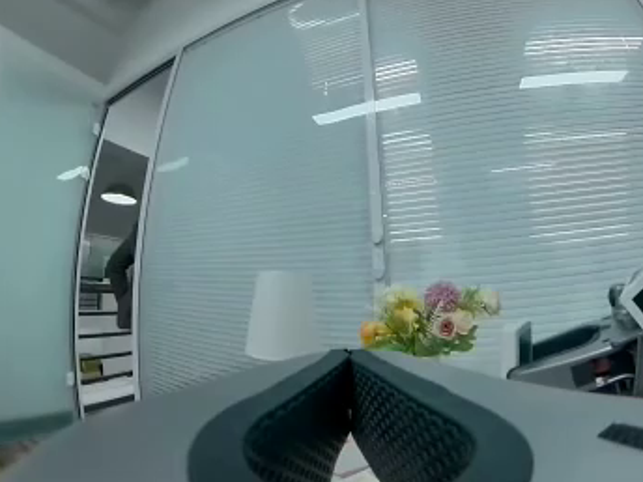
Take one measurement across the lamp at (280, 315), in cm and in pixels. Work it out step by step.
True span ≈ 12.3 cm
Edge pixels: (251, 315), (313, 315)
Span in the image = 313 - 251 = 62 px
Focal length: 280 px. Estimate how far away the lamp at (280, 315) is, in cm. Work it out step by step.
Depth = focal length * true span / span in the image = 280 * 12.3 / 62 = 55.5 cm
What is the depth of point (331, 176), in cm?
88.2
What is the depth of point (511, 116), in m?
0.723
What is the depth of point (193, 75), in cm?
130.8
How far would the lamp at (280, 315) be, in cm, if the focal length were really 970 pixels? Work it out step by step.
Depth = focal length * true span / span in the image = 970 * 12.3 / 62 = 192.4 cm
